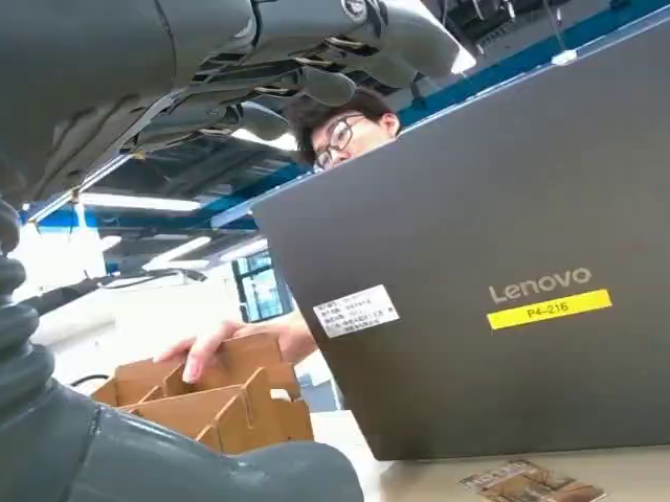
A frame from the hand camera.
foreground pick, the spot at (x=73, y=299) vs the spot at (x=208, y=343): The spot at (x=208, y=343)
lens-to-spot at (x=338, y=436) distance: 0.511 meters
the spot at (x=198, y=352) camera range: 0.324 meters
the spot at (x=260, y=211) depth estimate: 0.339 meters
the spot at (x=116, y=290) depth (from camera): 0.587 meters
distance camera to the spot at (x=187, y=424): 0.291 meters
